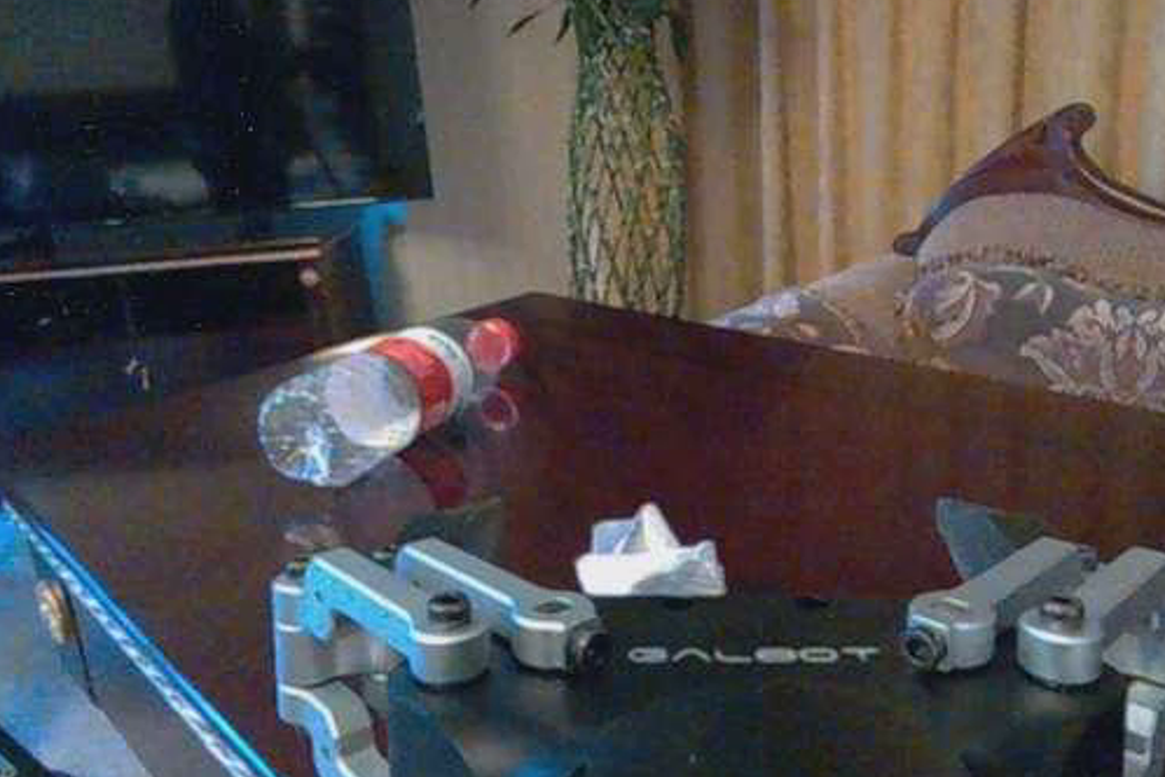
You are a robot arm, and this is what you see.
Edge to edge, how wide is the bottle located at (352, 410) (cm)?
5.4 cm or so.
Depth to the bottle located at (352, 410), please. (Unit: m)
Roughly 0.474 m.
